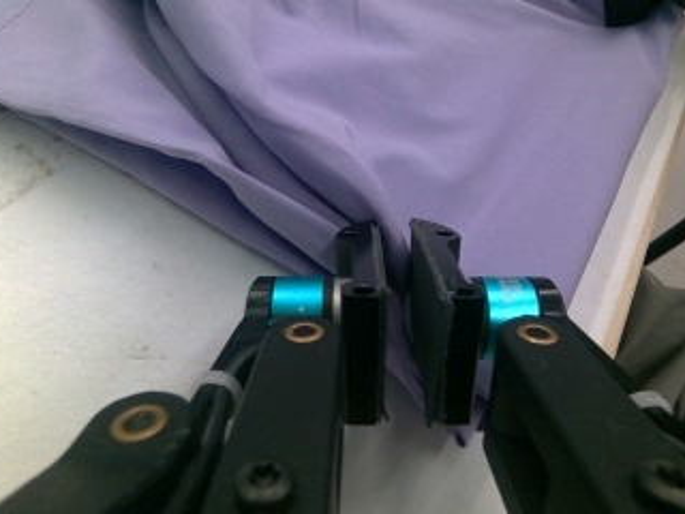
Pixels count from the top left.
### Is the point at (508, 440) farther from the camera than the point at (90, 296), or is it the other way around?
point at (90, 296)

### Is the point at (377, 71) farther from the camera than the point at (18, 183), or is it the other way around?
point at (377, 71)

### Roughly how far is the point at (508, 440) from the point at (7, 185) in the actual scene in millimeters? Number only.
126

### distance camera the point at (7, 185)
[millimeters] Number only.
116

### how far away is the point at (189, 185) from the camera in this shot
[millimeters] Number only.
107

